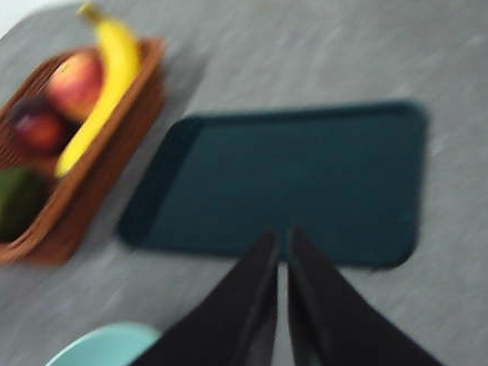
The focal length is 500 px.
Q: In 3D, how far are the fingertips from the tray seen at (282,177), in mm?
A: About 311mm.
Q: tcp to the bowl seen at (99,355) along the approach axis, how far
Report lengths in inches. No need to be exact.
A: About 6in.
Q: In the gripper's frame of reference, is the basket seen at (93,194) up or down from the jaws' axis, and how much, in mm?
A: 162mm down.
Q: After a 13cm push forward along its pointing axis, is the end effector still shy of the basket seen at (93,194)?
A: Yes.
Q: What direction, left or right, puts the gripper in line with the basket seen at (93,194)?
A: Left.
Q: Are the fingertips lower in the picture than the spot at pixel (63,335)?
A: No.
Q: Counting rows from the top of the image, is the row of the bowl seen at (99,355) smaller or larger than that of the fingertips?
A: Larger.
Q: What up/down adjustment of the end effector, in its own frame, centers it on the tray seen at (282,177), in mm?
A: 127mm down.
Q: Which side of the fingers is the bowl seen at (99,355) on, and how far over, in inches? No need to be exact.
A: 5in to the left.
